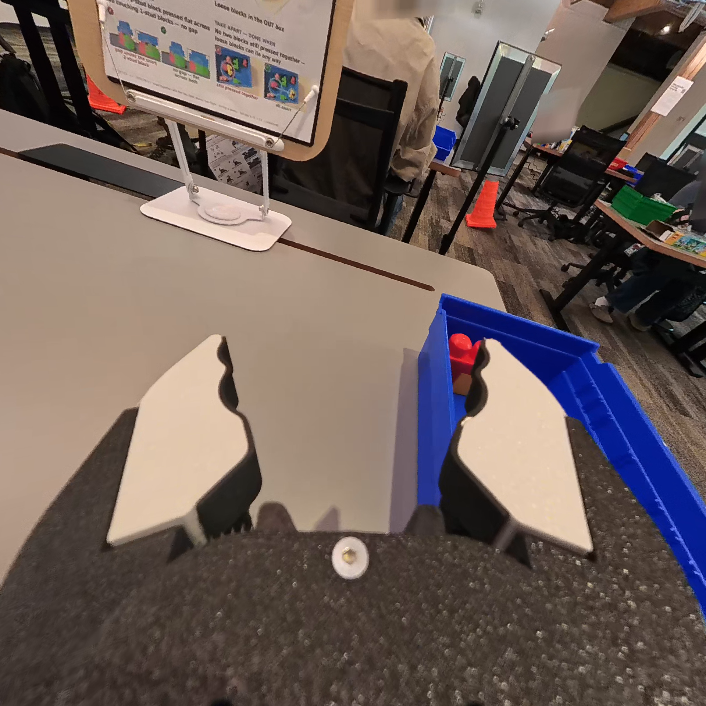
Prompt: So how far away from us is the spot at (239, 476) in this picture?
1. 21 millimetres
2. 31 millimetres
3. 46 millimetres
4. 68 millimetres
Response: 4

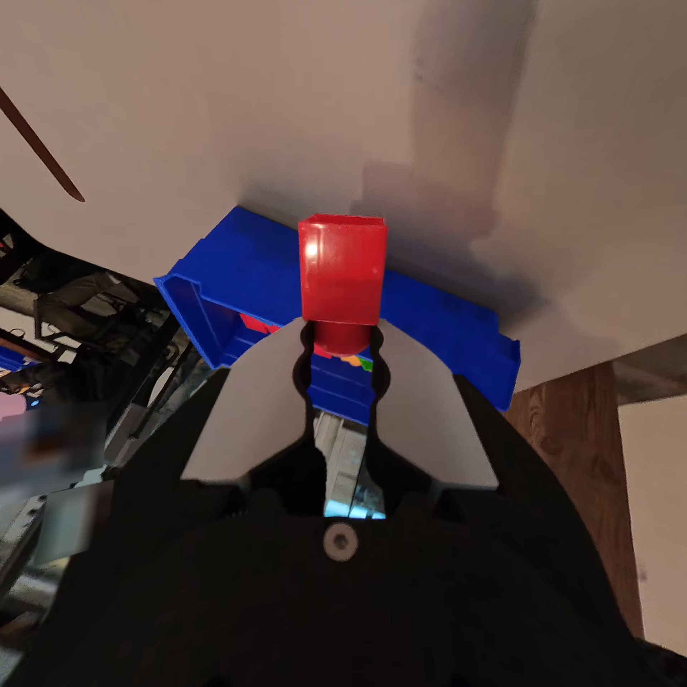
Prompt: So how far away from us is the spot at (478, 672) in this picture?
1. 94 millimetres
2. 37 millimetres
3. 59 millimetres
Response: 2

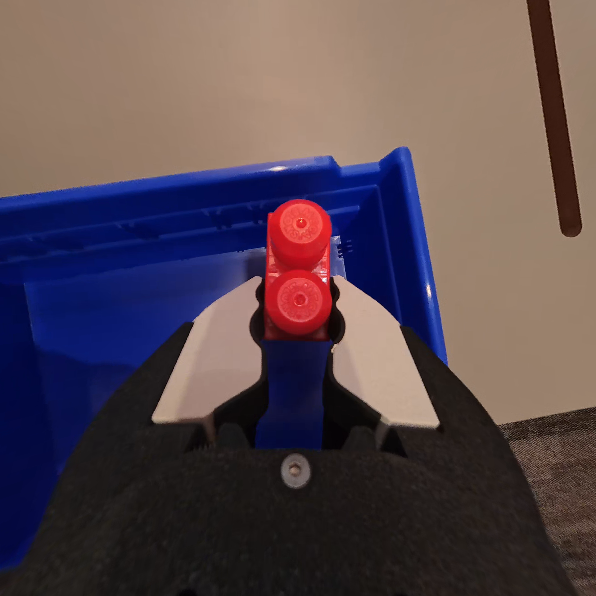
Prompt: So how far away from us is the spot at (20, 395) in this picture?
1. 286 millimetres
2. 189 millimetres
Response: 2

